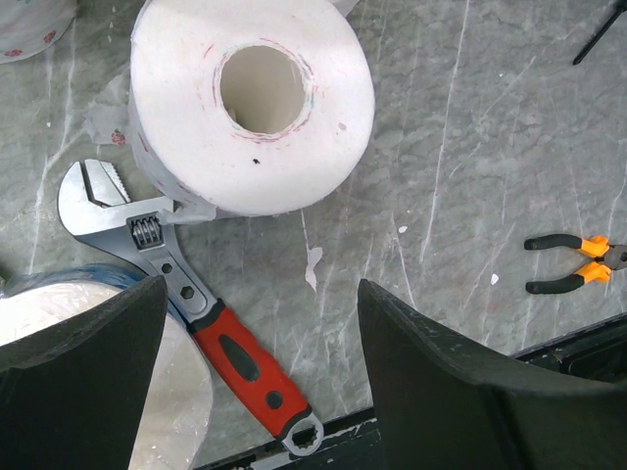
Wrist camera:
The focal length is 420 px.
<question>Okay, how far behind the surface at x=349, y=113 does the surface at x=221, y=305 sit, in m? Roughly is fine.</question>
<answer>Around 0.08 m</answer>
<question>Estimate depth: the surface at x=81, y=411. Give it in m. Roughly is fine.</question>
<answer>Around 0.08 m</answer>
<question>which is nearer, the surface at x=570, y=332 or the surface at x=158, y=60</question>
<answer>The surface at x=158, y=60</answer>
<question>Estimate how far from the lens the surface at x=549, y=354 is. Give it in m. Roughly is fine.</question>
<answer>Around 0.42 m</answer>
<question>Could you work out the distance between the surface at x=81, y=411 and the surface at x=549, y=354, in m? Roughly is fine.</question>
<answer>Around 0.44 m</answer>
<question>Now find how far the surface at x=158, y=60 is from the surface at x=389, y=125. Give it in m. Roughly is fine.</question>
<answer>Around 0.22 m</answer>
<question>At what distance from the camera does the surface at x=389, y=125 appear, in m? Roughly is fine.</question>
<answer>Around 0.35 m</answer>
